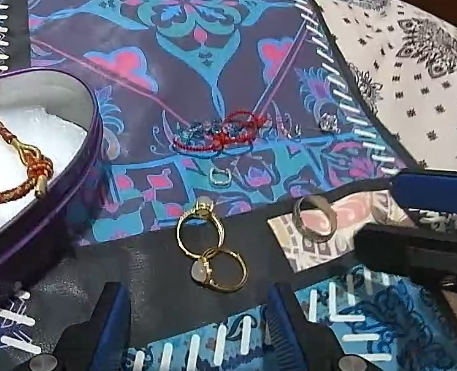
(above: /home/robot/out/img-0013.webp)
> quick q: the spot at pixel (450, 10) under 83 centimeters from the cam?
no
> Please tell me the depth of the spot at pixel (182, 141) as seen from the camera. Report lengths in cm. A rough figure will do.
17 centimeters
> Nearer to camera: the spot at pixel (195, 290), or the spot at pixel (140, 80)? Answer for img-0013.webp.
the spot at pixel (195, 290)
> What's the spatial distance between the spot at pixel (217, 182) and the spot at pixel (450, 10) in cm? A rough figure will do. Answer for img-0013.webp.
199 centimeters
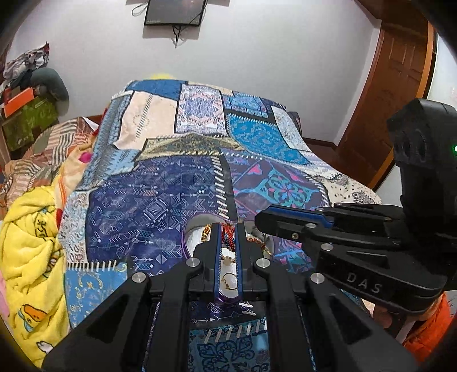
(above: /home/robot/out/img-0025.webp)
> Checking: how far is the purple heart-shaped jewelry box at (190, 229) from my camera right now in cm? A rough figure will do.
17 centimeters
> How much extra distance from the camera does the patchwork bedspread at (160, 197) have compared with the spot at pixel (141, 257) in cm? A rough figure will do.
6 centimeters
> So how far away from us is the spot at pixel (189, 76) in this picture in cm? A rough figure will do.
115 centimeters
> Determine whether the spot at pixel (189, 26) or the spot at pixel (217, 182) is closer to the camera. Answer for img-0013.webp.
the spot at pixel (217, 182)
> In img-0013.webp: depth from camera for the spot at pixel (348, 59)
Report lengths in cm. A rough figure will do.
24 centimeters
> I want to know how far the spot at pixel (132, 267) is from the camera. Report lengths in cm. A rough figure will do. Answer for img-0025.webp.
15 centimeters
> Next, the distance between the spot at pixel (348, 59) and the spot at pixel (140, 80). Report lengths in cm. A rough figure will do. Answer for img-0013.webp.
15 centimeters
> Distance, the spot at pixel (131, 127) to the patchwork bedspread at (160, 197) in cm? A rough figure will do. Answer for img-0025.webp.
32 centimeters
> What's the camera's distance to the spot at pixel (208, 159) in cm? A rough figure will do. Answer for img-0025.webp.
29 centimeters
